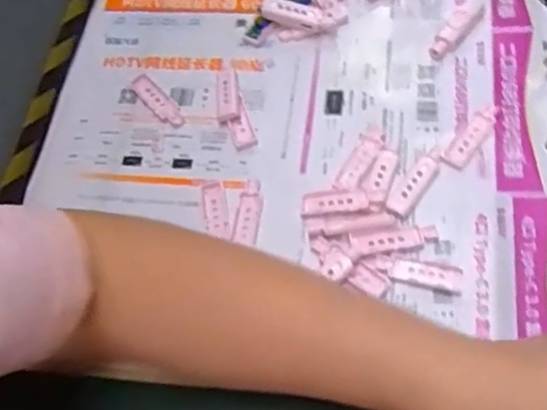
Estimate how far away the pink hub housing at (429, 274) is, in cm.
39.4
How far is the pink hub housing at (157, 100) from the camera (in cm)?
47.7
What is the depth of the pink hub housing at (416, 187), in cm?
42.3
